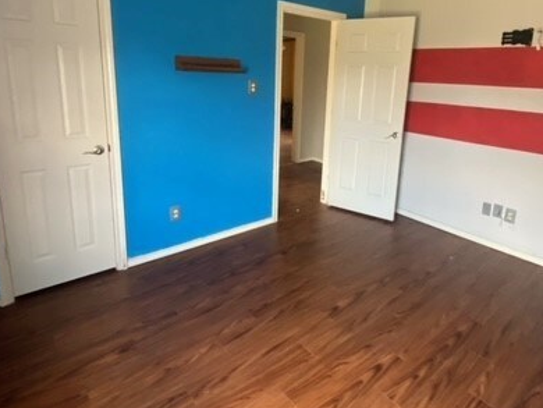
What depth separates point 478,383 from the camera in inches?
70.7

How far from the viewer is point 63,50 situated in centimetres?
207

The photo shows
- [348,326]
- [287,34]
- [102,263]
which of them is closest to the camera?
[348,326]

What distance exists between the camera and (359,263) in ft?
9.24

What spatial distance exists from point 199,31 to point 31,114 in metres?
1.19

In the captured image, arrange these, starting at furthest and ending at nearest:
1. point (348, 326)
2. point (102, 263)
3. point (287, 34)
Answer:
point (287, 34) > point (102, 263) > point (348, 326)

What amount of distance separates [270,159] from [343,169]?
0.89m

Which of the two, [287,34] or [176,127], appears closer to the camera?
[176,127]

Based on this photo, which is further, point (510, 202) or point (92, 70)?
point (510, 202)

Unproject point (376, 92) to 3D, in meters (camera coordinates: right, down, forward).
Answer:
(1.01, -1.08, 3.26)

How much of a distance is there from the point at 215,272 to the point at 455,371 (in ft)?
5.25

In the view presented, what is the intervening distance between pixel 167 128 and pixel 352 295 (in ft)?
5.66

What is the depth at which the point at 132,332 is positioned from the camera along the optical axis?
2151 mm

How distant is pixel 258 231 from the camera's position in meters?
3.35

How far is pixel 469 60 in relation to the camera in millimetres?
2831

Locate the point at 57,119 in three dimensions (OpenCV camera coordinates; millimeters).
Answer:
(-1247, -517, 2169)

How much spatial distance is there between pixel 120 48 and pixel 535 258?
11.2 ft

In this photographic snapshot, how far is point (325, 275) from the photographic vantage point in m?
2.68

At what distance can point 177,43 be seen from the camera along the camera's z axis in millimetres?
2436

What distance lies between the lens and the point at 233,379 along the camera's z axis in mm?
1849

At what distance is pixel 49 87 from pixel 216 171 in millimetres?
1284

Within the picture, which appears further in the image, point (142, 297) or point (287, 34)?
point (287, 34)

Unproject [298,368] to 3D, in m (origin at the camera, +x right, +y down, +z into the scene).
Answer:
(0.15, 0.79, 1.91)
